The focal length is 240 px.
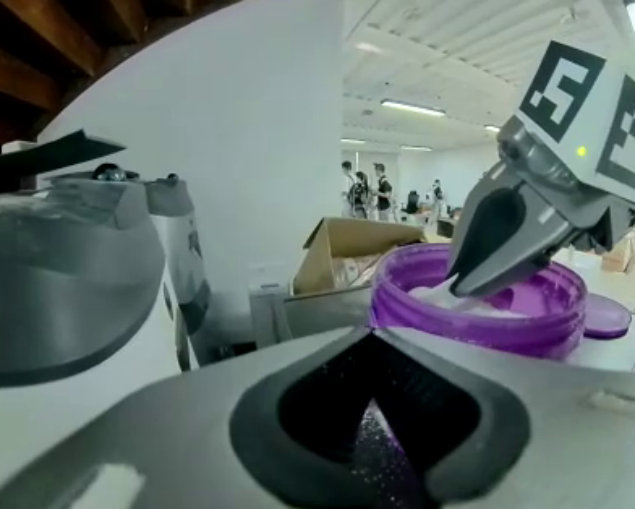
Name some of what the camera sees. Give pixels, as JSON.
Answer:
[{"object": "tub", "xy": [486, 307]}]

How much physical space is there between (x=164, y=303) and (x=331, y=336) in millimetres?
282

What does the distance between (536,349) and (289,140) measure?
54.97 inches

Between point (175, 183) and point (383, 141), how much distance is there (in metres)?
4.32

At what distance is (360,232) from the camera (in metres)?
1.00

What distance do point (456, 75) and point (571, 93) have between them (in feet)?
9.90

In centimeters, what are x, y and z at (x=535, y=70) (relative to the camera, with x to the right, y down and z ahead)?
(13.0, -10.8, 8.4)

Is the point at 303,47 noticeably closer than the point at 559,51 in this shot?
No

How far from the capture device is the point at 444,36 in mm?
1521

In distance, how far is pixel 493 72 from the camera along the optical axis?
1.94m

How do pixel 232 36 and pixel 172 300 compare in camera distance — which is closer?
pixel 172 300

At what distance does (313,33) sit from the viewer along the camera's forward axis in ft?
3.54

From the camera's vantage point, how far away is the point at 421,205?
468.3 centimetres

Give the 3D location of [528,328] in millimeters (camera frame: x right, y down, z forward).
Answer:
(105, 44, 98)

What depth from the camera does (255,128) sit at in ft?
3.92

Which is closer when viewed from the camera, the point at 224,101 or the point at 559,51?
the point at 559,51

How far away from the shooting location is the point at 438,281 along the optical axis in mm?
244

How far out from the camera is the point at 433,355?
8.1 cm
